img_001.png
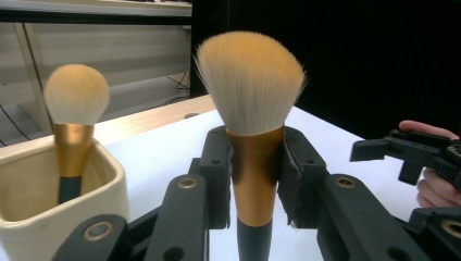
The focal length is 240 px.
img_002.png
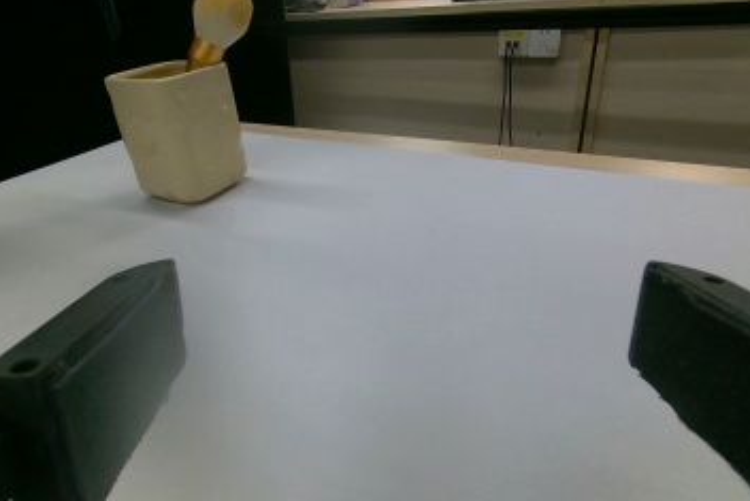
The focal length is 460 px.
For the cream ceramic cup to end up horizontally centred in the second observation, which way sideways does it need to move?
Right
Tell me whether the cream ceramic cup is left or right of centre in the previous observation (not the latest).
Left
